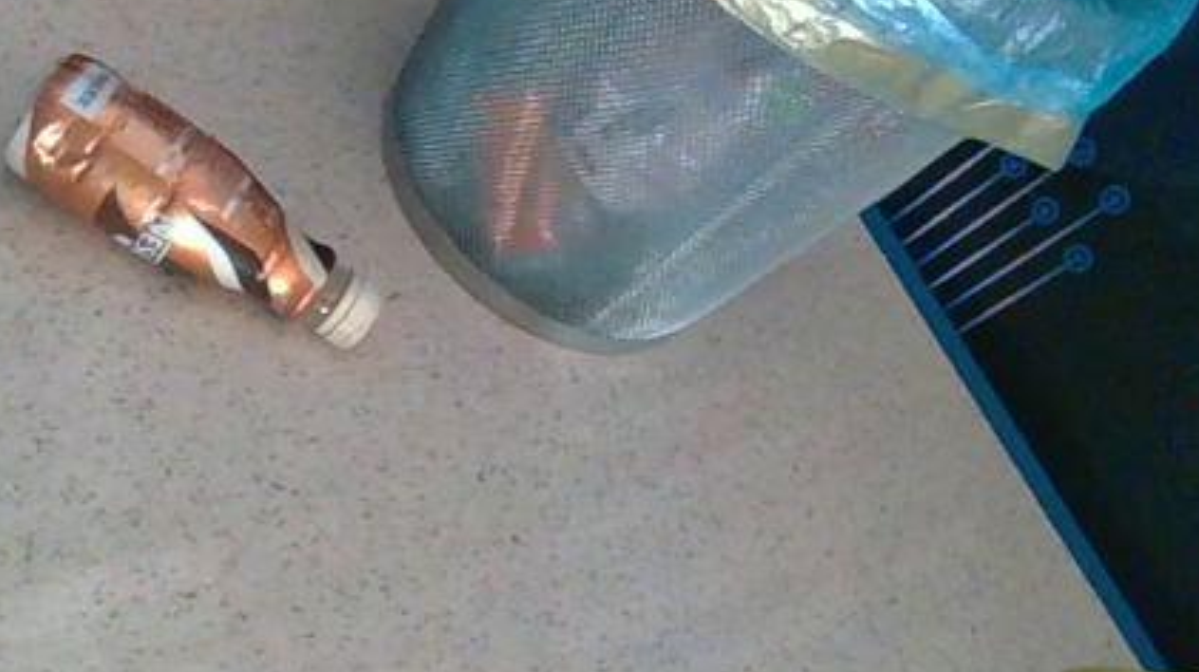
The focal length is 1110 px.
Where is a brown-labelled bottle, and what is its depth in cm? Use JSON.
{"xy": [172, 195], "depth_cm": 44.2}
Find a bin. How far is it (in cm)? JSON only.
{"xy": [642, 180], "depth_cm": 46.6}
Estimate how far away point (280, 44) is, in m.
0.585
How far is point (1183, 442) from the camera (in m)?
0.669
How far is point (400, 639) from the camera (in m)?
0.445
